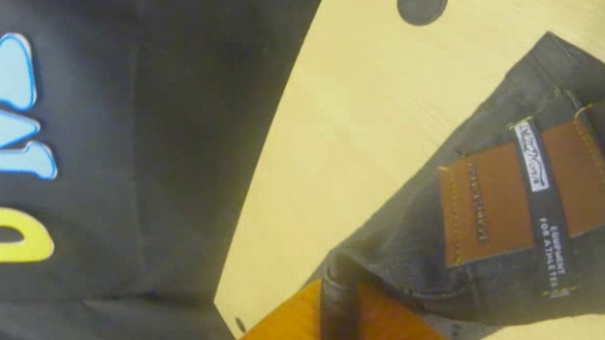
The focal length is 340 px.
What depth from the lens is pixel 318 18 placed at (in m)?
0.39

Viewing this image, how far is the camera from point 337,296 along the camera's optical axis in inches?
4.92

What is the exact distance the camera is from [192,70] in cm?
49.2

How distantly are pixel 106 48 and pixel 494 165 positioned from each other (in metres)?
0.49

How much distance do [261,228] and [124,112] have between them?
333 mm

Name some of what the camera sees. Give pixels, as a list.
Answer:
- waist [519,204]

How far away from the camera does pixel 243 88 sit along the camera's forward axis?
56.6 cm

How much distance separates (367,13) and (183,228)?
2.373 feet

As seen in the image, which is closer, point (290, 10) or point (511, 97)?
point (511, 97)

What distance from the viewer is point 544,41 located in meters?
0.18

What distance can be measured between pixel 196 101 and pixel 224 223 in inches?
17.80

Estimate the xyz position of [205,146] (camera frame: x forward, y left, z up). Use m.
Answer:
(0.633, 0.192, 0.050)

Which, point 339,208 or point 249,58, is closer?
point 339,208

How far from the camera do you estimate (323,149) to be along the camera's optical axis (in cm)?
41.3

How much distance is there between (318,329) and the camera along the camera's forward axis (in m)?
0.10

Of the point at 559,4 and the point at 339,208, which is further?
the point at 339,208

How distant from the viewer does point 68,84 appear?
398mm

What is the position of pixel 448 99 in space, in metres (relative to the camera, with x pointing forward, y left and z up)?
(0.261, -0.127, 0.068)
